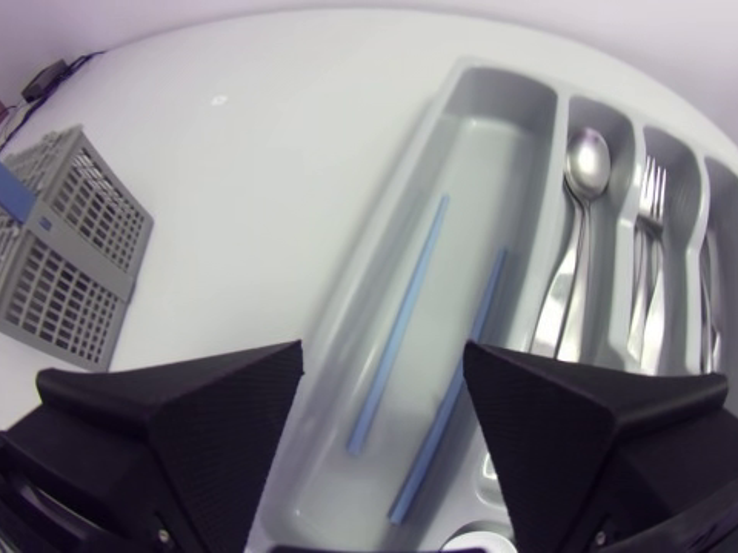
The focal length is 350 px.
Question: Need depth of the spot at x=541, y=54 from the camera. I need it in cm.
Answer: 32.5 cm

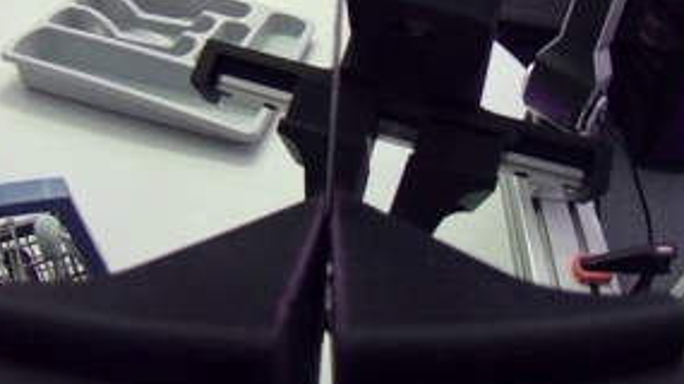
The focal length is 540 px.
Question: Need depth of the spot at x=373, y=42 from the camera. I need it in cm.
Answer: 17.0 cm

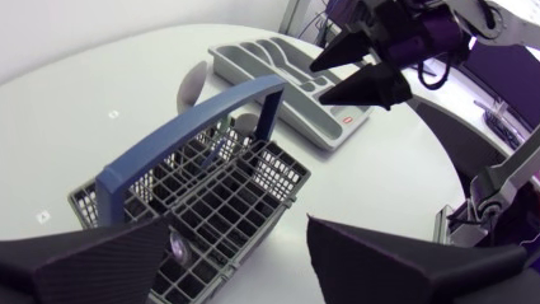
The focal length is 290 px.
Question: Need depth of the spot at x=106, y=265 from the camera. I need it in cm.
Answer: 5.8 cm

